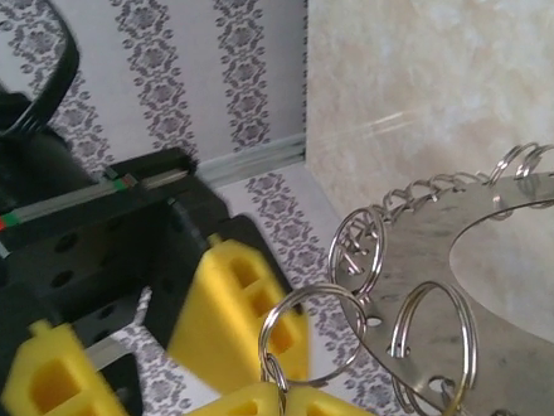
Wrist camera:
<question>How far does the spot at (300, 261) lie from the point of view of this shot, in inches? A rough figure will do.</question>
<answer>31</answer>
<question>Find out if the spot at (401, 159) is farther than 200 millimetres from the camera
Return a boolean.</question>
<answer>true</answer>
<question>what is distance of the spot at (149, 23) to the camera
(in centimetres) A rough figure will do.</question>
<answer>67</answer>
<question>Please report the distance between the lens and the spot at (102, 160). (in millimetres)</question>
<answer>801</answer>
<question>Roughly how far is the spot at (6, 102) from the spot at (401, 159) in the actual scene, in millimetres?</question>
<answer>438</answer>
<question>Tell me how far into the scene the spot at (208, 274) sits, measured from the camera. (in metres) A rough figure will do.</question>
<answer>0.15</answer>
